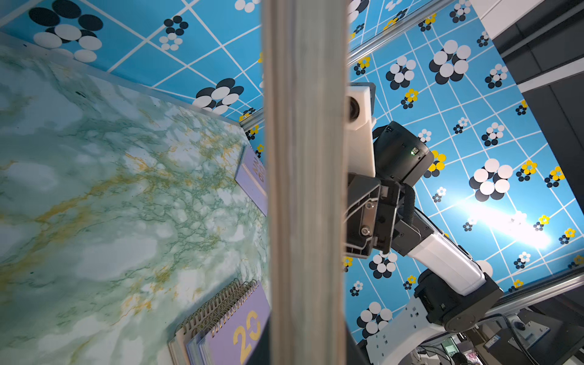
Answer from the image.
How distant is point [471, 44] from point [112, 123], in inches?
approx. 41.2 in
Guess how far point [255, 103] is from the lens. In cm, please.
approx. 78.8 cm
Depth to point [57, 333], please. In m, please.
approx. 0.169 m
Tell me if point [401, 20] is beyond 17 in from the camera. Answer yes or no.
yes
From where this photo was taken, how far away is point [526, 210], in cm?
approx. 71.5 cm
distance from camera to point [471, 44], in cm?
approx. 73.0 cm
